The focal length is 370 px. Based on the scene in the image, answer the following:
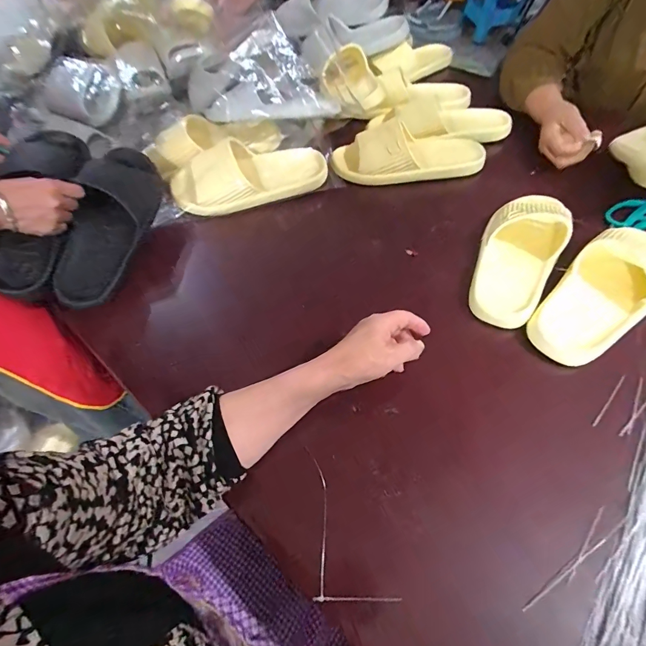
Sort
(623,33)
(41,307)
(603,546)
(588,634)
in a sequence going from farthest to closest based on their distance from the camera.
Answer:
1. (623,33)
2. (41,307)
3. (603,546)
4. (588,634)

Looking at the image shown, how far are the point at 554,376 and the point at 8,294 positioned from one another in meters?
0.723

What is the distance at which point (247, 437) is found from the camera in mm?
364

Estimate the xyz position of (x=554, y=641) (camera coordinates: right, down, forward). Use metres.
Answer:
(0.191, 0.262, 0.302)

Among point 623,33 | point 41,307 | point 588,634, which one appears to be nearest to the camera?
point 588,634

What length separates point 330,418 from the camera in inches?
17.18

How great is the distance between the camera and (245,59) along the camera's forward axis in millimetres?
588

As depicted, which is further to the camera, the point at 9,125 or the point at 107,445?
the point at 9,125

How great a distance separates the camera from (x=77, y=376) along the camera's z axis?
2.152 feet

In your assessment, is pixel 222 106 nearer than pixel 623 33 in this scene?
Yes

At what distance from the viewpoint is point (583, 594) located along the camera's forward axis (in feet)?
1.038

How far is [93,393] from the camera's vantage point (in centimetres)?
68.7

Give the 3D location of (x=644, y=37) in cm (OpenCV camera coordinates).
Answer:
(61.3, -54.5, 70.1)

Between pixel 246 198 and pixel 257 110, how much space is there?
153 mm

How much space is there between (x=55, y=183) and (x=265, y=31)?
38.3 centimetres

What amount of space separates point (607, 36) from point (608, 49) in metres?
0.024

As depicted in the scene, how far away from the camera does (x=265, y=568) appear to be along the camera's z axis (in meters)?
0.532

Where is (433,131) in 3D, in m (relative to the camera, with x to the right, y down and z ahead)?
(0.209, -0.361, 0.693)

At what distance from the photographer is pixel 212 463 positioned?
1.092 feet

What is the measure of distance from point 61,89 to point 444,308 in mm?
726

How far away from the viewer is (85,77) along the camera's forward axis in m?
0.597

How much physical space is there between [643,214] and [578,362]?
1.020ft

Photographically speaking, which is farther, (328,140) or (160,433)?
(328,140)
